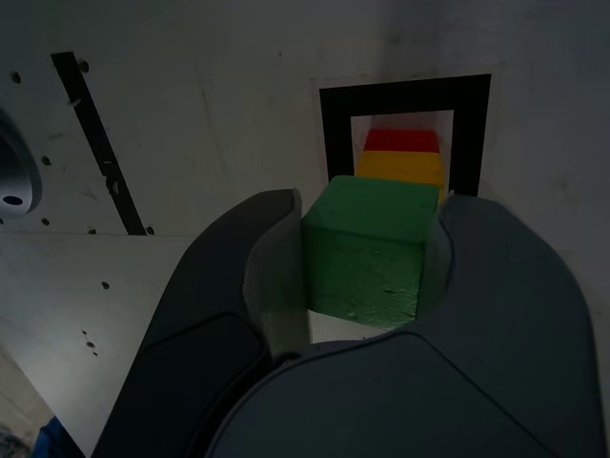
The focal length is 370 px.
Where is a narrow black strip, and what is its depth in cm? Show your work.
Pixel: (64, 61)
Endpoints: (61, 53), (135, 234)
Size in pixels = sqrt((135 - 61)^2 + (234 - 53)^2) = 196 px
Real size: about 14.8 cm
Distance = focal length * real size / size in pixels = 370 * 14.8 / 196 = 27.9 cm
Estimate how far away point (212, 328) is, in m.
0.071
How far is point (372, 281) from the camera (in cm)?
11.0
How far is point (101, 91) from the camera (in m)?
0.268
